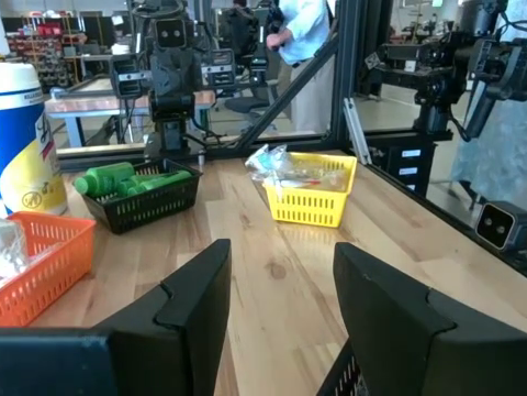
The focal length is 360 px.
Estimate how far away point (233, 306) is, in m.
0.342
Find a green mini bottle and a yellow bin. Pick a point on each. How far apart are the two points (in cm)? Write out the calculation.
Green mini bottle: at (97, 185), depth ≈ 46.9 cm
Yellow bin: at (306, 207), depth ≈ 46.5 cm
Difference in the image plane ≈ 27.8 cm
Depth difference = 46.9 - 46.5 = 0.4 cm
Distance = sqrt(difference in the image plane^2 + depth difference^2) = sqrt(27.8^2 + 0.4^2) = 27.8 cm
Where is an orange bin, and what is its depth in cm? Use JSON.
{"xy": [21, 300], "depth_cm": 30.9}
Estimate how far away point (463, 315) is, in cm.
6.3
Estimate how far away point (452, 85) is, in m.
0.751
